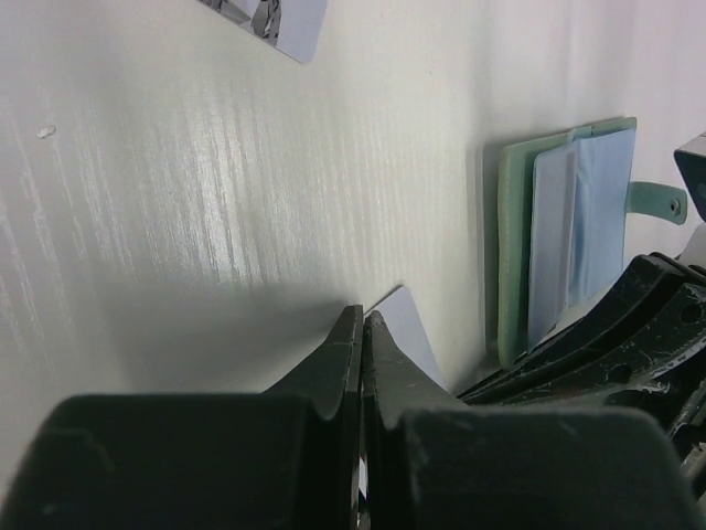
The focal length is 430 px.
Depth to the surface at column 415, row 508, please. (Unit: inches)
1.2 in
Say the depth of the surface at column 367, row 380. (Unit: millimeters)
87 mm
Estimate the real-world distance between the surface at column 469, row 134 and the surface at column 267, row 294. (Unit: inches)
4.2 in
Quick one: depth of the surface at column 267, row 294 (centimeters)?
12.9 cm
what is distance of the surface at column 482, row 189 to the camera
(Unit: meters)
0.186 m
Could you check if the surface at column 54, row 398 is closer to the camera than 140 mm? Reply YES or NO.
YES
